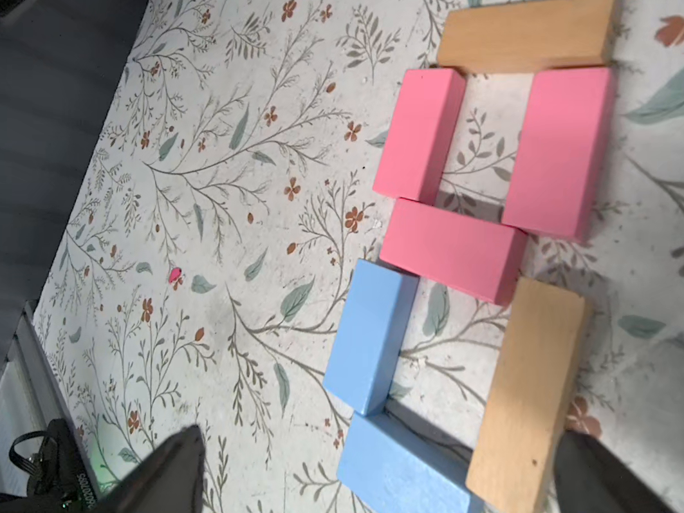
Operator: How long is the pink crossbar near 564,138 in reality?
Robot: Approximately 60 millimeters.
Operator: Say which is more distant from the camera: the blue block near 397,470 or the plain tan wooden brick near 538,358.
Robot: That would be the blue block.
